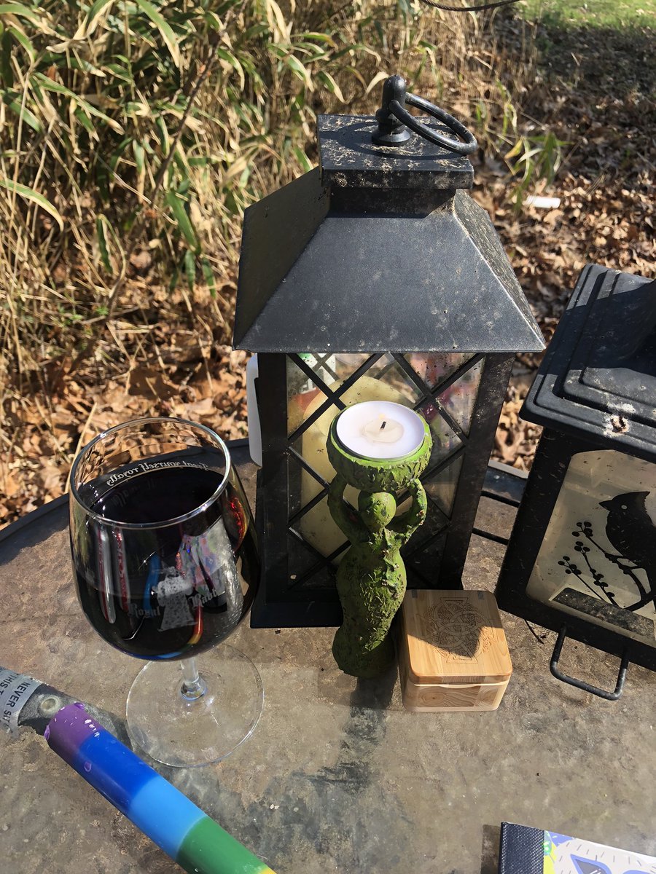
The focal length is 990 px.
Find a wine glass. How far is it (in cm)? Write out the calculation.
Pixel: (170, 580)
Edges: (141, 420), (201, 764)
Size in the image = √((201 − 141)² + (764 − 420)²) = 349 px
Real size ≈ 15.4 cm
Distance = focal length × real size / size in the image = 990 × 15.4 / 349 = 43.7 cm
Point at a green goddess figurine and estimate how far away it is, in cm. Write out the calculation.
Pixel: (372, 549)
Edges: (361, 674), (390, 405)
Size in the image = √((390 − 361)² + (674 − 405)²) = 271 px
Real size ≈ 12.5 cm
Distance = focal length × real size / size in the image = 990 × 12.5 / 271 = 45.7 cm
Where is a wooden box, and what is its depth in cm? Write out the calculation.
Pixel: (452, 651)
Edges: (442, 591), (463, 709)
Size in the image = √((463 − 442)² + (709 − 591)²) = 120 px
Real size ≈ 5.9 cm
Distance = focal length × real size / size in the image = 990 × 5.9 / 120 = 48.7 cm
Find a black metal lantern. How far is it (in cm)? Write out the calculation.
Pixel: (375, 335)
Edges: (335, 623), (401, 81)
Size in the image = √((401 − 335)² + (623 − 81)²) = 546 px
Real size ≈ 23.9 cm
Distance = focal length × real size / size in the image = 990 × 23.9 / 546 = 43.3 cm
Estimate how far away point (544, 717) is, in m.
0.489
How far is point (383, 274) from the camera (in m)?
0.423
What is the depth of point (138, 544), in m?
0.397
